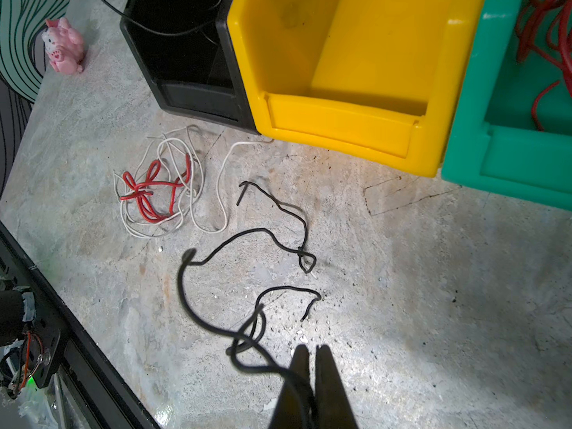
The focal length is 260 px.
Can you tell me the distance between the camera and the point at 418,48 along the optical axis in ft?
0.532

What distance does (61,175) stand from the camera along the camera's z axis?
0.411 m

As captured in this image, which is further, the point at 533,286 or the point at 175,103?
the point at 175,103

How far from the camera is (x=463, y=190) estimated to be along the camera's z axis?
0.466 feet

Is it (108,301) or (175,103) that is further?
(108,301)

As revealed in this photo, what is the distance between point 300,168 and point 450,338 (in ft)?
0.457

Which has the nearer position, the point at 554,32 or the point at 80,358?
the point at 554,32

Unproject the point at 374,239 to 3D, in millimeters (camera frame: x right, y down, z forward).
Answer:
(58, 15, 165)

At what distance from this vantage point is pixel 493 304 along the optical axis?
0.423 feet

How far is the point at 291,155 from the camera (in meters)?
0.207

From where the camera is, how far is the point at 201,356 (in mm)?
228

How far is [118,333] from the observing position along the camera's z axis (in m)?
0.290

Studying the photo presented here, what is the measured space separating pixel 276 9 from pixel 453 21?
0.108m

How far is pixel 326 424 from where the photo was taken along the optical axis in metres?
0.062

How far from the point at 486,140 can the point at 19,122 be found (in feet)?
2.458

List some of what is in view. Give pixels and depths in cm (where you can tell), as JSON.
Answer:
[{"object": "worktop", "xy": [453, 302], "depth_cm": 13.8}, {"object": "green bin", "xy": [533, 171], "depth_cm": 9.7}, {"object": "knotted black cable", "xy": [304, 257]}]

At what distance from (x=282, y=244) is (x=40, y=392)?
1.163 ft

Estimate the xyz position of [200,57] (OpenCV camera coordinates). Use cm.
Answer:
(-7.9, -14.0, 25.5)
